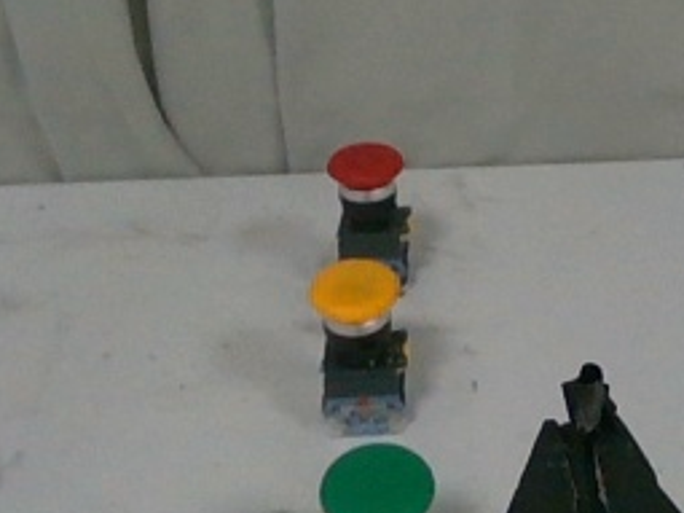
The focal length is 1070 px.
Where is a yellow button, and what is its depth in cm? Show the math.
Location: (352, 294)
Opposite edges: (312, 291), (398, 291)
Span in pixels = 398 - 312 = 86 px
Real span: about 3.6 cm
Distance = focal length * real span / span in pixels = 1070 * 3.6 / 86 = 44.8 cm
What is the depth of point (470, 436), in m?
0.483
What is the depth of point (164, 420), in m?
0.498
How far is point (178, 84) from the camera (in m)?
0.631
